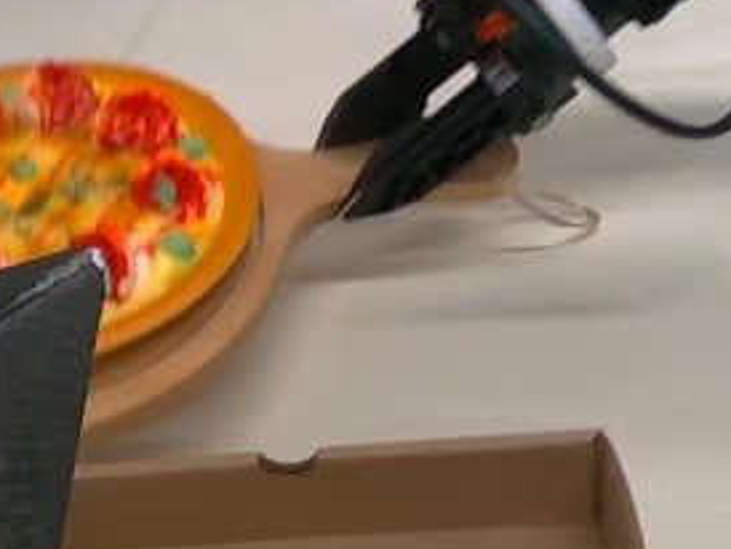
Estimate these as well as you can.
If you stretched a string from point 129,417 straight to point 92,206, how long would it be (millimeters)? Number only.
89
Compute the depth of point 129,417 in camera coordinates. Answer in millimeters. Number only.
330
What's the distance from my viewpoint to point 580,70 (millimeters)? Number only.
363
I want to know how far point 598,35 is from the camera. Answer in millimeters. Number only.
364
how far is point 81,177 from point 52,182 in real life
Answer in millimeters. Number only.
11
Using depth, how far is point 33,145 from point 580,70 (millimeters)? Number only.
211
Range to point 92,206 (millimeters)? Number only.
381
